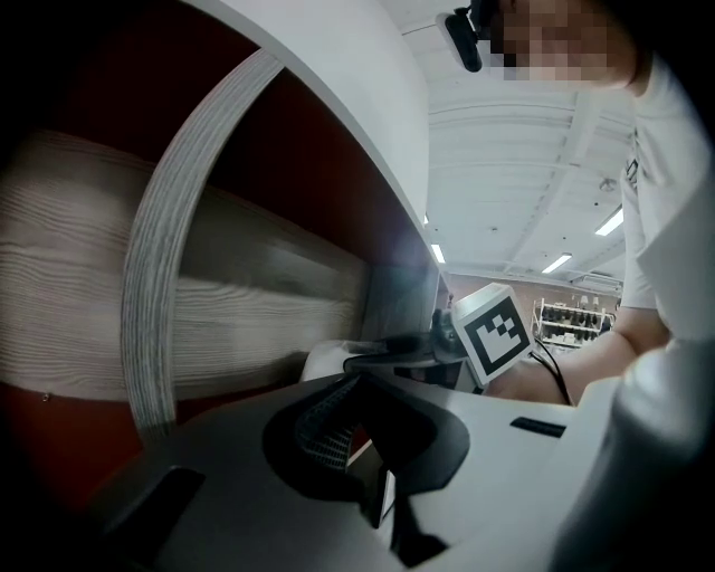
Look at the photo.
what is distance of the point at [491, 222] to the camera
250.2 cm
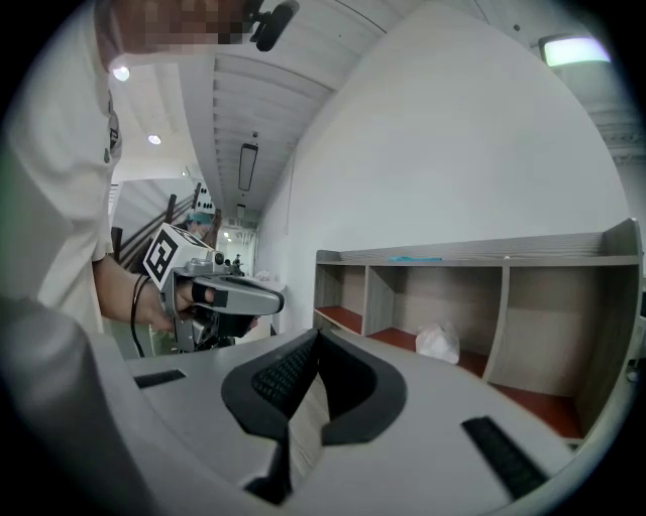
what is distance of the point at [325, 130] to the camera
107.0 cm
